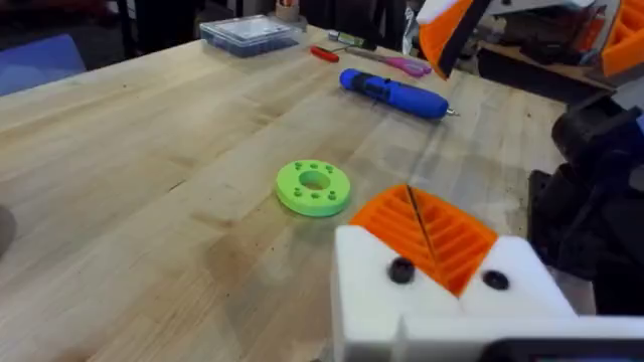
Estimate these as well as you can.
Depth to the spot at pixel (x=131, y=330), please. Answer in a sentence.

I'd say 28.1 centimeters.

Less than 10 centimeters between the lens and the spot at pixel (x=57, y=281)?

no

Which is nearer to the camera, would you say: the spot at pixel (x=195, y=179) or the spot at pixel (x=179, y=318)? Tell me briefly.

Looks like the spot at pixel (x=179, y=318).

